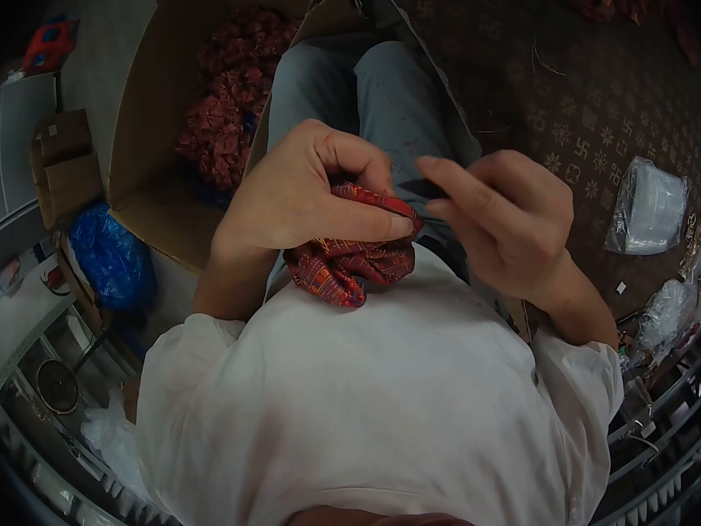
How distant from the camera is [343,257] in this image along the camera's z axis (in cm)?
16.4

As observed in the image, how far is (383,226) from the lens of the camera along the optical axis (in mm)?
137

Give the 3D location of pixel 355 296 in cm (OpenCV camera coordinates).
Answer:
(0.3, 2.0, 16.5)

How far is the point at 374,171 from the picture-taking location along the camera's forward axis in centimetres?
13.6

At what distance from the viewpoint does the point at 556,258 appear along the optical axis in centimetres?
11.0

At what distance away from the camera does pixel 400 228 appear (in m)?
0.143

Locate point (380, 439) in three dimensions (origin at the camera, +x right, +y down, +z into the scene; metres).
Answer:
(0.016, 0.103, 0.132)

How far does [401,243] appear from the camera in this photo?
6.70 inches

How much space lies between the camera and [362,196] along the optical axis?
139mm

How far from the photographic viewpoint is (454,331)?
171 mm

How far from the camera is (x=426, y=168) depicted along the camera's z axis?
130 millimetres
